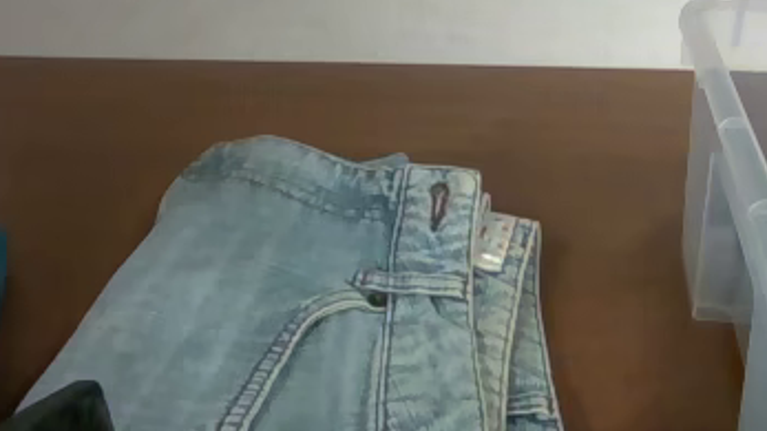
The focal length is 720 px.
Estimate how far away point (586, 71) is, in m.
0.62
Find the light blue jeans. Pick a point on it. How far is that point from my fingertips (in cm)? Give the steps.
Where the fingertips would meet: pixel (461, 418), depth ≈ 9.5 cm
Light blue jeans: pixel (301, 341), depth ≈ 29.7 cm
Ahead = object depth - fingertip depth = 29.7 - 9.5 = 20.2 cm
Right of the fingertips ≈ -6.8 cm
Down from the fingertips ≈ 4.0 cm
Total distance = √(ahead² + right² + down²) = √(20.2² + (-6.8)² + 4.0²) = 21.7 cm
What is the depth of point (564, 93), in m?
0.58
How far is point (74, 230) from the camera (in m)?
0.42
